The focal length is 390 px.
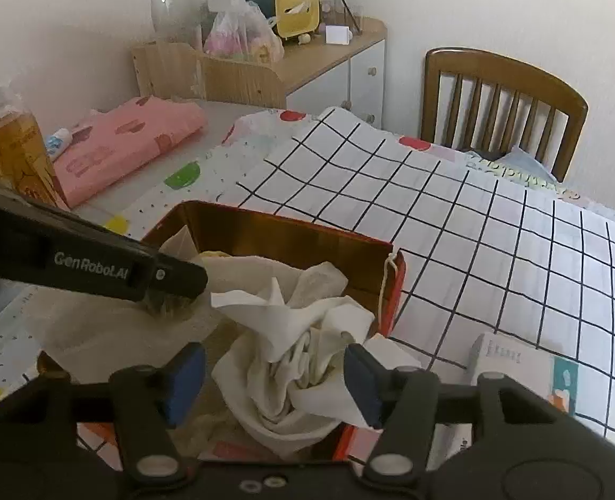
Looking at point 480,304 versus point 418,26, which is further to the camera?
point 418,26

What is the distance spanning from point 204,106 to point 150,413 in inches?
24.80

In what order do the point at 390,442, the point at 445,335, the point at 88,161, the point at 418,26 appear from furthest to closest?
the point at 418,26 → the point at 88,161 → the point at 445,335 → the point at 390,442

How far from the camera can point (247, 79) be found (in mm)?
603

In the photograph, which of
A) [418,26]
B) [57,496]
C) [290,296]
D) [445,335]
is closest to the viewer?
[57,496]

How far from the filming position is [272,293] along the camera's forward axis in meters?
0.220

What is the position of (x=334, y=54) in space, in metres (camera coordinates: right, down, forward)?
(0.065, -0.420, 0.782)

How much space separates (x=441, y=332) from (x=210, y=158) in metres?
0.345

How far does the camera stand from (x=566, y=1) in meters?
0.703

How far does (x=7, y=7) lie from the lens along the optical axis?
41.2 cm

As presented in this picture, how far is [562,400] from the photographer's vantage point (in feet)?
0.690

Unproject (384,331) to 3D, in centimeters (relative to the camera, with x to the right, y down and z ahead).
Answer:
(4.3, 4.5, 21.4)

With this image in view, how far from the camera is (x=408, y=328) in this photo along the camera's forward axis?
290 mm

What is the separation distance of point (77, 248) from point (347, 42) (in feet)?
2.972

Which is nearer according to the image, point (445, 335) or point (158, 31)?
point (445, 335)

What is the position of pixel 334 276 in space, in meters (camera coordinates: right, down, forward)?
(0.018, 0.017, 0.258)

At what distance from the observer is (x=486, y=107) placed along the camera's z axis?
37.98 inches

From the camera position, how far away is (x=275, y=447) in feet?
0.570

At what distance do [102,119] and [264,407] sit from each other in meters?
0.629

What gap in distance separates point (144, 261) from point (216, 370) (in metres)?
0.078

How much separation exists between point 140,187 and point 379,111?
2.812 ft

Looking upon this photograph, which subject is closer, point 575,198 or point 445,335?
point 445,335

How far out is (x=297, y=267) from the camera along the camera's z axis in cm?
31.6
